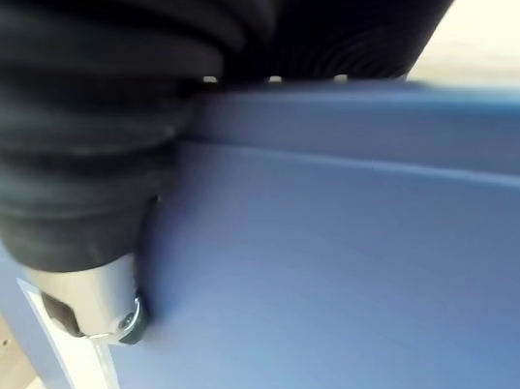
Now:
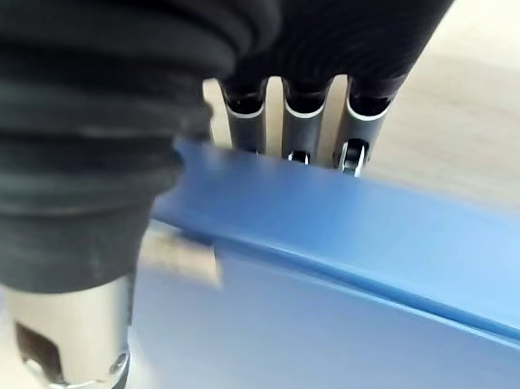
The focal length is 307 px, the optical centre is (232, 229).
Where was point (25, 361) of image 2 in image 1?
on the gripper
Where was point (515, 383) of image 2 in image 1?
out of view
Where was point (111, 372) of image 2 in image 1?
on the gripper
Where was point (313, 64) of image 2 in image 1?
on the gripper
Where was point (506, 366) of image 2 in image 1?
out of view
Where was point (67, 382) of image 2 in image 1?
on the gripper
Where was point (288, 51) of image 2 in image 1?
on the gripper
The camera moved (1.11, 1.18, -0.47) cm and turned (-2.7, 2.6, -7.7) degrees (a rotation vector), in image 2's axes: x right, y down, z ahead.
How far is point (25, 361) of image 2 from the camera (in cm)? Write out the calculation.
In image 1: it moves with the camera, so can't triangulate
Depth ~ 6.6 cm
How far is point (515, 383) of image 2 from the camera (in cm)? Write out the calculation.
In image 1: out of view, so can't triangulate
Depth ~ 11.3 cm
